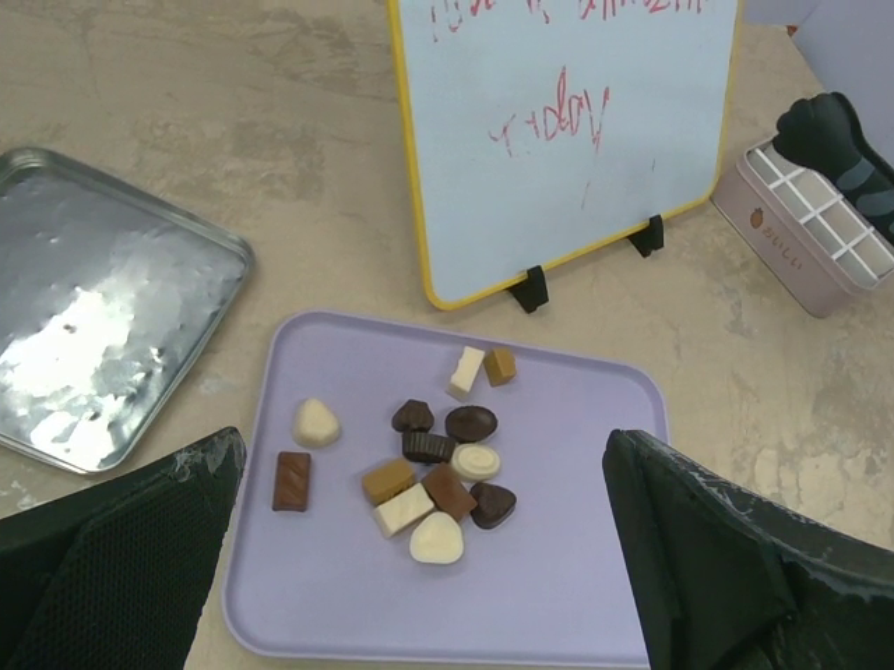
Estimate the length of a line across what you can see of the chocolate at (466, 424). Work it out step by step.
Actual size ~ 3.7 cm
Opposite edges: (444, 427), (497, 420)
Size in pixels = sqrt((497 - 444)**2 + (427 - 420)**2) = 53 px
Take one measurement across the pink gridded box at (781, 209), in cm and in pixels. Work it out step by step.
Actual size ~ 17.3 cm
Opposite edges: (736, 163), (864, 294)
Size in pixels = sqrt((864 - 736)**2 + (294 - 163)**2) = 183 px
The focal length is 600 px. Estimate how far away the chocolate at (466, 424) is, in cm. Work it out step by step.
Depth = focal length * actual size / size in pixels = 600 * 3.7 / 53 = 41.9 cm
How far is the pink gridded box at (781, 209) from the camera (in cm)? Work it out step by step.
Depth = focal length * actual size / size in pixels = 600 * 17.3 / 183 = 56.7 cm
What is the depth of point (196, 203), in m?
0.45
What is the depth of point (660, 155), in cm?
52.4
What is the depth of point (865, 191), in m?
0.37
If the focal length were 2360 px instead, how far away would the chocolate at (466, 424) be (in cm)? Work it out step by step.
Depth = focal length * actual size / size in pixels = 2360 * 3.7 / 53 = 164.8 cm
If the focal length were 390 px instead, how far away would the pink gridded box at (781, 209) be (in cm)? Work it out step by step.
Depth = focal length * actual size / size in pixels = 390 * 17.3 / 183 = 36.9 cm
